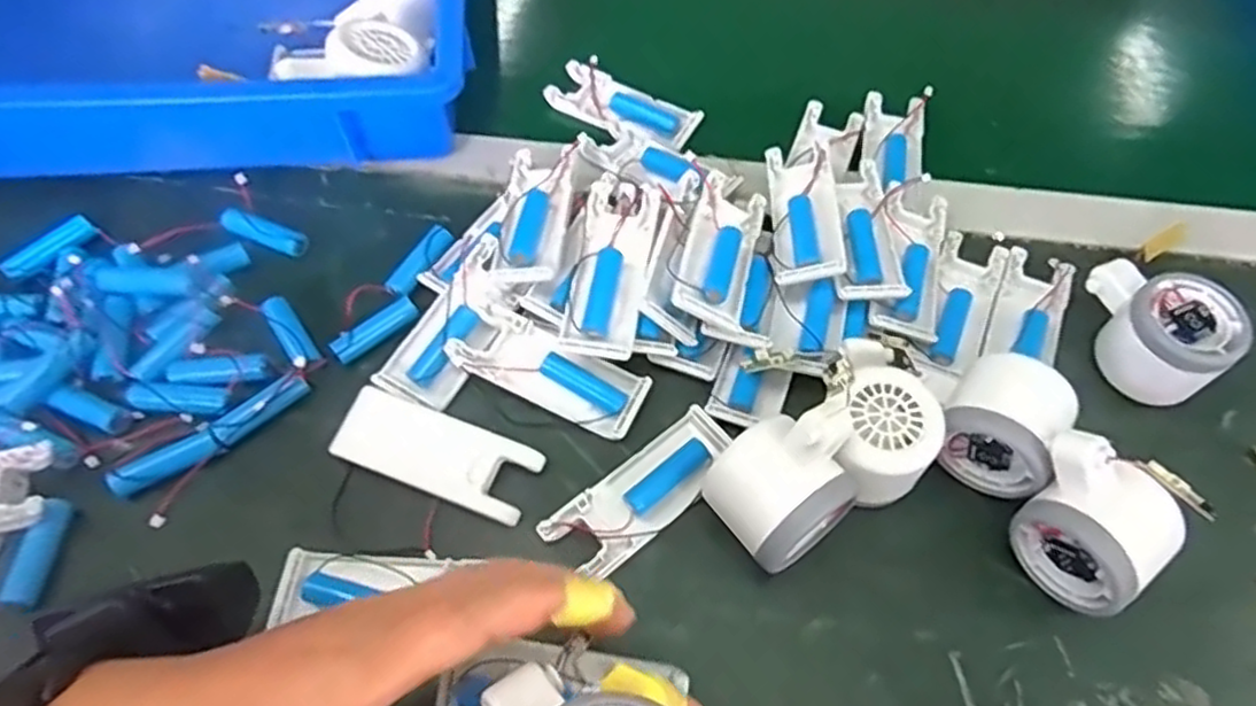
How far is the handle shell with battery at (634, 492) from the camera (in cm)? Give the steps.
Opposite edges: (548, 542), (712, 417)
Actual span ≈ 10.6 cm
Span in the image = √((712 − 548)² + (542 − 417)²) = 206 px
Focal length ≈ 770 px
Distance = focal length × actual span / span in the image = 770 × 10.6 / 206 = 39.6 cm
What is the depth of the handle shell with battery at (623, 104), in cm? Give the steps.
Opposite edges: (547, 86), (678, 150)
Actual span ≈ 10.1 cm
Span in the image = √((678 − 547)² + (150 − 86)²) = 146 px
Distance = focal length × actual span / span in the image = 770 × 10.1 / 146 = 53.3 cm
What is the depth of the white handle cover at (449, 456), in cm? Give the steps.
Opposite edges: (333, 438), (521, 514)
Actual span ≈ 10.3 cm
Span in the image = √((521 − 333)² + (514 − 438)²) = 203 px
Distance = focal length × actual span / span in the image = 770 × 10.3 / 203 = 39.1 cm
